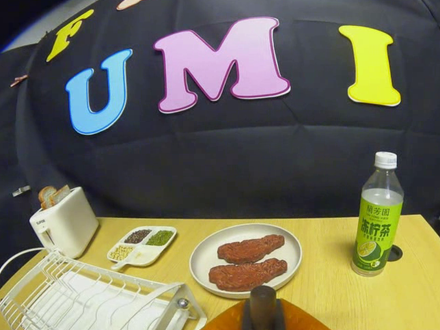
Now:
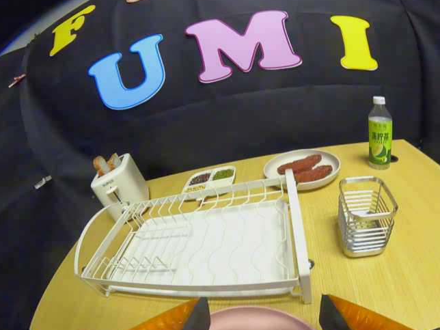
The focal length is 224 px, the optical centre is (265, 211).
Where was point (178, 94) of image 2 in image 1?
[138, 125]
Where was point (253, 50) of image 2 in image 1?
[225, 71]
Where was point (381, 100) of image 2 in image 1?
[390, 161]
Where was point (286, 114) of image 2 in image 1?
[261, 163]
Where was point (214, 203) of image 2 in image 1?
[125, 278]
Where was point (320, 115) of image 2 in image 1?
[308, 169]
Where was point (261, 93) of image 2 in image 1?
[232, 133]
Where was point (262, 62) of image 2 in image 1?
[236, 88]
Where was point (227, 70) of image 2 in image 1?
[191, 98]
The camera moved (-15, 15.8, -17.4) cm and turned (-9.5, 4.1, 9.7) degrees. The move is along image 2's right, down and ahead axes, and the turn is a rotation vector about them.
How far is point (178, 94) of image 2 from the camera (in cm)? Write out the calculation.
In image 1: (138, 125)
Lens distortion: too large to triangulate
Depth by eye ≈ 60.7 cm
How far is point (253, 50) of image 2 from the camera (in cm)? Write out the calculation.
In image 1: (225, 71)
Lens distortion: too large to triangulate
Depth by eye ≈ 53.0 cm
